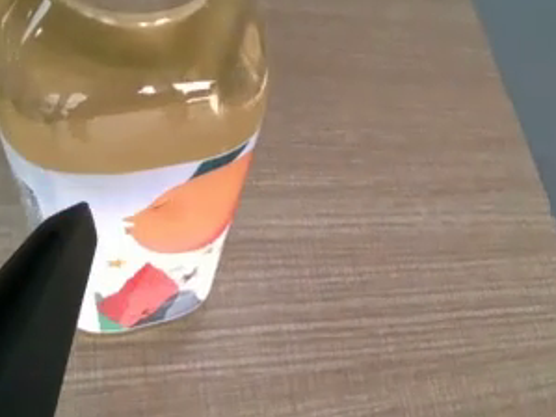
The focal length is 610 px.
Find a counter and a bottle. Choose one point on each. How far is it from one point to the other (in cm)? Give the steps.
Counter: at (393, 347), depth ≈ 26.2 cm
Bottle: at (125, 123), depth ≈ 11.9 cm
Offset in the image plane ≈ 10.3 cm
Depth offset = 26.2 - 11.9 = 14.3 cm
Distance = sqrt(offset in the image plane^2 + depth offset^2) = sqrt(10.3^2 + 14.3^2) = 17.6 cm
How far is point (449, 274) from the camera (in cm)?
28.6
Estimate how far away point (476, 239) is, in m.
0.30
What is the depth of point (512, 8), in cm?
150.4
